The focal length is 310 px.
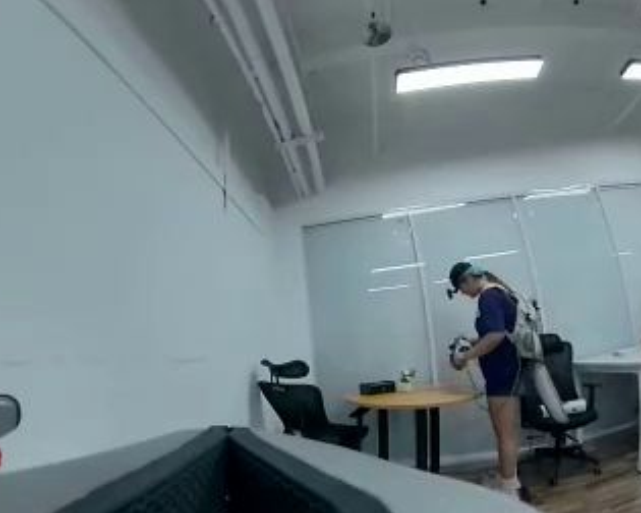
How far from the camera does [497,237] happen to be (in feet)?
9.357

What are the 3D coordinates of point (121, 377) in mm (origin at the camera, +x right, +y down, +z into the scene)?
(-597, 376, 764)

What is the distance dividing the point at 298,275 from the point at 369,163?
1.372 meters

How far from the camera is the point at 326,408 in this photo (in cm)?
262.1

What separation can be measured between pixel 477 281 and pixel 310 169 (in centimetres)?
175.7

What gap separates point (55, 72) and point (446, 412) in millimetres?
3215

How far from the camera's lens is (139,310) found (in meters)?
0.917

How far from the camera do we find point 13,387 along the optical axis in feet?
1.341

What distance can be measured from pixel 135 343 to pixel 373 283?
2301 mm

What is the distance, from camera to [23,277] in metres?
0.493

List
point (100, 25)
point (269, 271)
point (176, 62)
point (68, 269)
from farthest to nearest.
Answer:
point (269, 271) > point (176, 62) > point (100, 25) > point (68, 269)

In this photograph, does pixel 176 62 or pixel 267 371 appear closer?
pixel 176 62

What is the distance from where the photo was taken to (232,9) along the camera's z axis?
127.2 centimetres

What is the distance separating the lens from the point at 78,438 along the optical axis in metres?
0.548

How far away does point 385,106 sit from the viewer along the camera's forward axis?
3.093 metres

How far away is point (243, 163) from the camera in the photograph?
2.426 meters

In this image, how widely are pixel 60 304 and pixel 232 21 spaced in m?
1.561

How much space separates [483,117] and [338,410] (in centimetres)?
328.6

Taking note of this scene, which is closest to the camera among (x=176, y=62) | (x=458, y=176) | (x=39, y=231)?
(x=39, y=231)

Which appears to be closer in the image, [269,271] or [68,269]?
[68,269]

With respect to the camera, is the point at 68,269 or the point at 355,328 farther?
the point at 355,328

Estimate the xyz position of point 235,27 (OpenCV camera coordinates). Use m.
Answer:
(-0.372, -1.210, 1.386)

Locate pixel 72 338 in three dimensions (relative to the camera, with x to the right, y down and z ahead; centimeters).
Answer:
(-63.5, 21.3, 60.9)
